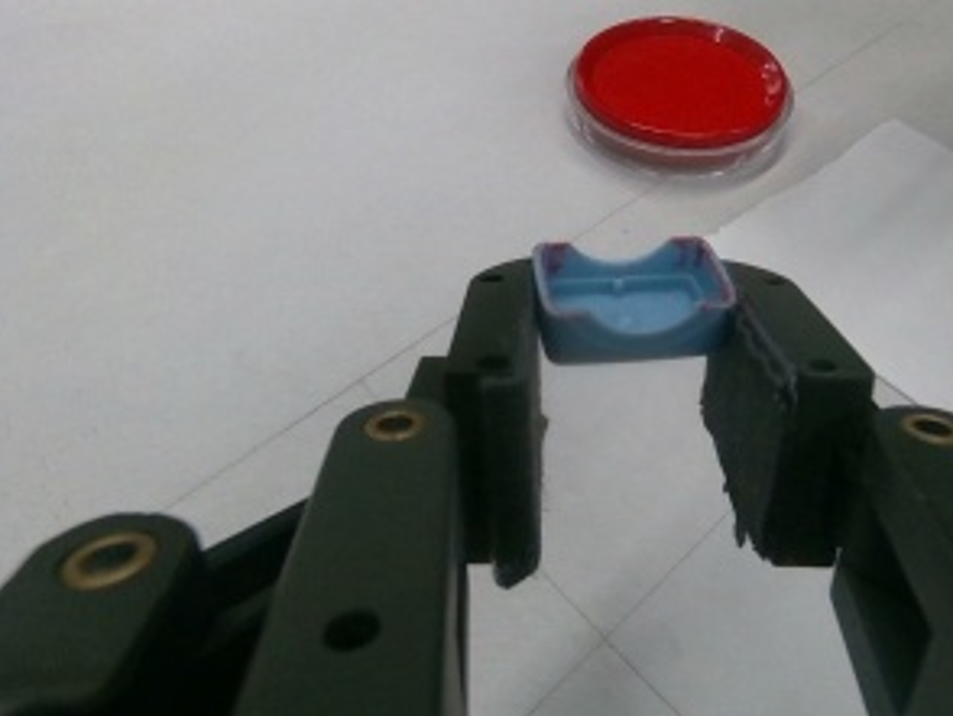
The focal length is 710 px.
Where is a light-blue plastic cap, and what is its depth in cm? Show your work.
Pixel: (633, 302)
Endpoints: (538, 305), (735, 296)
Span in pixels = √((735 − 538)² + (305 − 296)²) = 197 px
Real span ≈ 2.3 cm
Distance from the camera = focal length × real span / span in pixels = 710 × 2.3 / 197 = 8.3 cm
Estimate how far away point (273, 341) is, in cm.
19.4
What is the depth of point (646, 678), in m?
0.147
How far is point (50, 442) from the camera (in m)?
0.174
